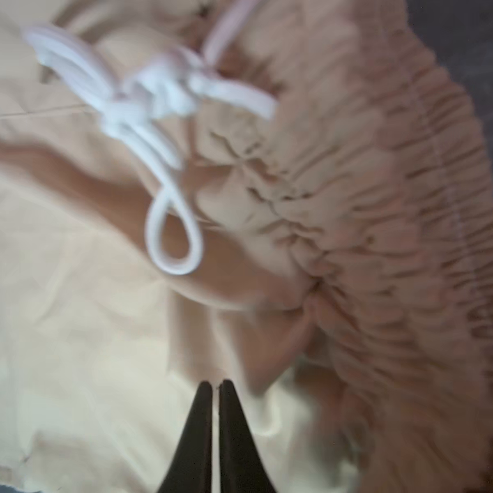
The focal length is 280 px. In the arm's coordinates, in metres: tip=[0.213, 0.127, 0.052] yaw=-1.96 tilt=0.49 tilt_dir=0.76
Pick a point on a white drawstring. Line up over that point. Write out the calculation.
White drawstring: at (122, 108)
Where the gripper would land: (234, 354)
Error right in the picture ~ -0.035 m
Error up in the picture ~ 0.088 m
Picture right, in the arm's axes = (cos(yaw), sin(yaw)) = (cos(-1.96), sin(-1.96)) = (-0.379, -0.925)
Picture up, in the arm's axes = (-sin(yaw), cos(yaw)) = (0.925, -0.379)
Move = error right * picture right + error up * picture up = -0.035 * (-0.379, -0.925) + 0.088 * (0.925, -0.379) = (0.095, -0.001) m
Goal = tip + move = (0.213, 0.127) + (0.095, -0.001) = (0.308, 0.126) m
Distance to move = sqrt(0.095**2 + (-0.001)**2) = 0.095 m
Lined up to begin with (within 0.02 m)? 0.095 >= 0.02, so no
